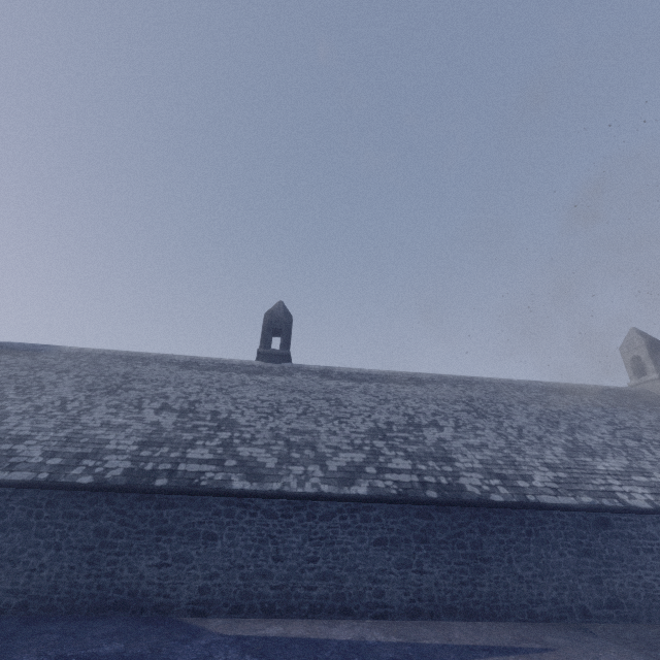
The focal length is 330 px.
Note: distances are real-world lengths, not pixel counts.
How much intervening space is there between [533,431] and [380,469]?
7621 millimetres

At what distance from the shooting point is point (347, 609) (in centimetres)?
862

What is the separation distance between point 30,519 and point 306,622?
25.3 feet

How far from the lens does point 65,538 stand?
28.3 ft

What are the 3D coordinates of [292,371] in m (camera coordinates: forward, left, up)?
(17.58, 2.01, -2.22)

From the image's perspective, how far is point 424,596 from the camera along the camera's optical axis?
29.2 ft

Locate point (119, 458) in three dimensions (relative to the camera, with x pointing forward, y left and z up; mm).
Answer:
(10078, 6441, -3921)

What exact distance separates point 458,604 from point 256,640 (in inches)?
213

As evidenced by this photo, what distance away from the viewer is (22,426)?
1099 cm

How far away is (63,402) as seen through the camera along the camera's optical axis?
12.5m

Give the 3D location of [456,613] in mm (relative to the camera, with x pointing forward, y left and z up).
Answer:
(8836, -3383, -7580)

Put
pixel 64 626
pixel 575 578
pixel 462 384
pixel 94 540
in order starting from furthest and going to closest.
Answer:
pixel 462 384
pixel 575 578
pixel 94 540
pixel 64 626

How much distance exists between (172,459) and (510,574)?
10471 mm

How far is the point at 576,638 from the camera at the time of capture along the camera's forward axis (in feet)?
26.2

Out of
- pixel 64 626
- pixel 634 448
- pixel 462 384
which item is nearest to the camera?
pixel 64 626

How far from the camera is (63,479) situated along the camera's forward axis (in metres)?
9.11

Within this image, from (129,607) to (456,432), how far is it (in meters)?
11.6

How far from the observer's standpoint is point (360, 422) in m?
13.5

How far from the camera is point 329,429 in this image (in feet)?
41.9

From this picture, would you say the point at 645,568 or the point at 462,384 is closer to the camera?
the point at 645,568

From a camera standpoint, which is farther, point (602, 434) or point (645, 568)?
point (602, 434)

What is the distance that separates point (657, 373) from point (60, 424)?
96.9 ft

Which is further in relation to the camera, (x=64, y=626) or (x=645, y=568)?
(x=645, y=568)
